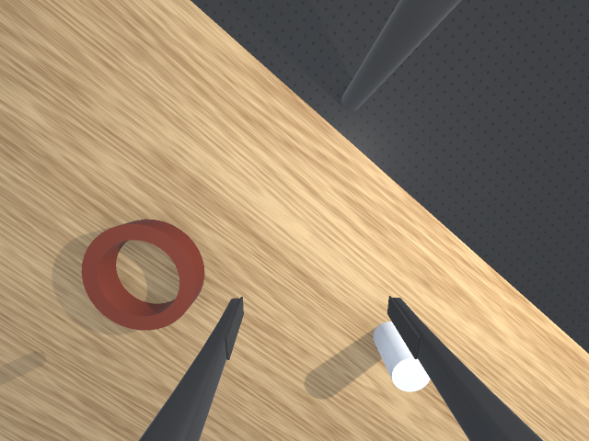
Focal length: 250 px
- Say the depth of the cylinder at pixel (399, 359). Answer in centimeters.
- It's about 21.4 centimeters away.
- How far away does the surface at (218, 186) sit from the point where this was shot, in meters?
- Somewhere near 0.238 meters.
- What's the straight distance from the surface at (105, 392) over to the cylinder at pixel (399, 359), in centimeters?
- approx 32.3 centimeters
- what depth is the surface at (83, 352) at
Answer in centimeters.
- 27.2 centimeters or so.
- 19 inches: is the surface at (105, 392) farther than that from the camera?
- No.
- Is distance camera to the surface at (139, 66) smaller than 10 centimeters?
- No.
